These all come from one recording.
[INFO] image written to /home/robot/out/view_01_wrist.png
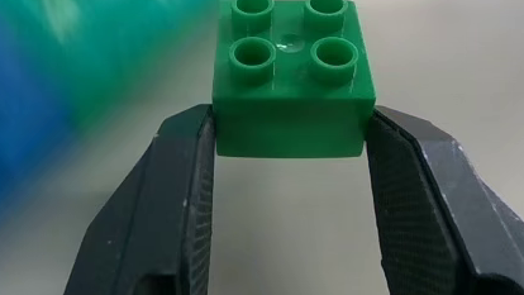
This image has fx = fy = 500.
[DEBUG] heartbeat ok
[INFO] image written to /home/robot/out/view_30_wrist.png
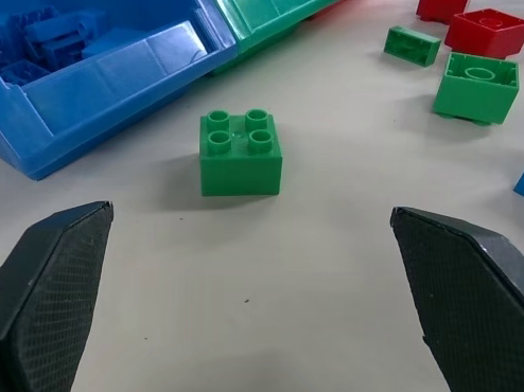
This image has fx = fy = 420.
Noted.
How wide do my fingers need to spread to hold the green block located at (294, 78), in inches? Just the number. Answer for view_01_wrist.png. 1.3
